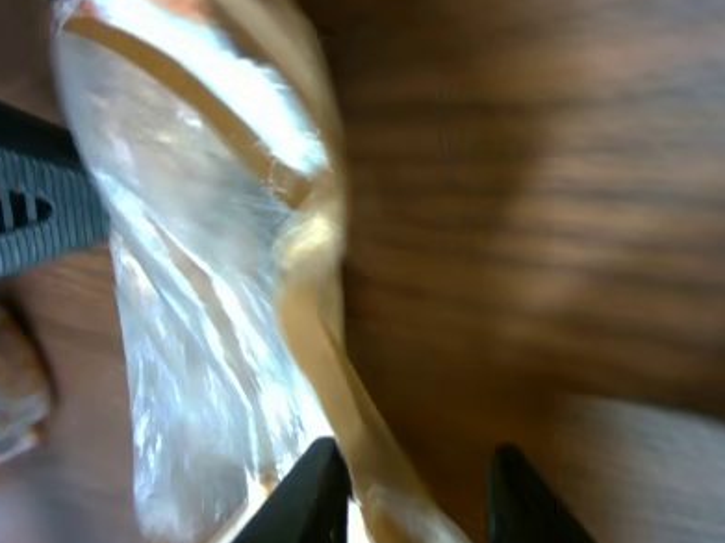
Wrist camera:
distance pixel <303, 80> to pixel <238, 17> (centimeters) = 1.4
est. distance pixel <470, 199> to pixel <86, 43> (centimeters) = 7.6
viewer distance to pixel <659, 304> (centimeters) = 8.6
pixel <303, 80> depth from viewpoint (centimeters) = 10.0
camera-to-pixel <675, 447> distance (centimeters) = 9.3
